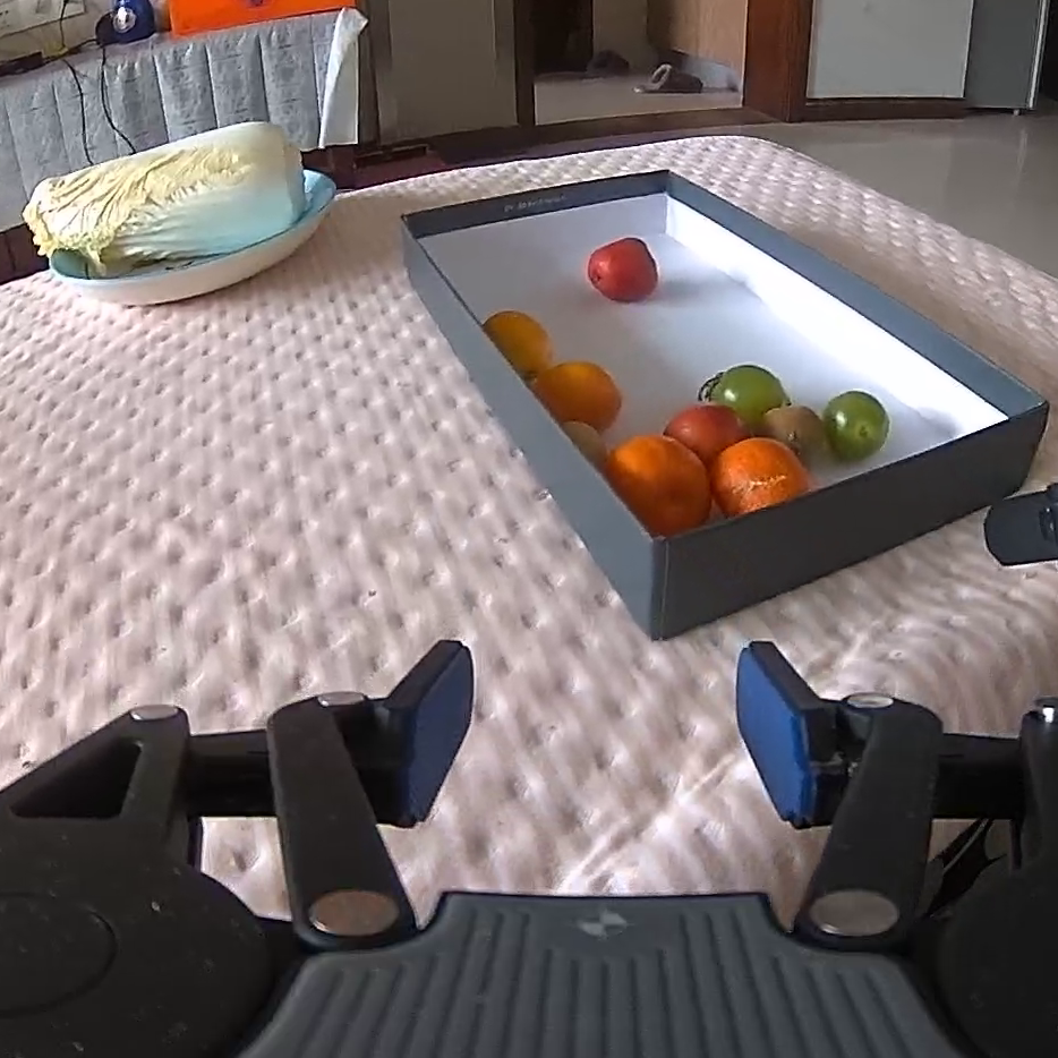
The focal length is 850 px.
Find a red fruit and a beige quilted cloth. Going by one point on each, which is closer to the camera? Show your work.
Red fruit: at (623, 272), depth ≈ 42.9 cm
Beige quilted cloth: at (26, 512), depth ≈ 31.0 cm
Compare the depths: 31.0 < 42.9
Closer: beige quilted cloth
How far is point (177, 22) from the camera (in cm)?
144.4
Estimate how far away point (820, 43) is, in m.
2.581
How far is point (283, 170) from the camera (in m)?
0.489
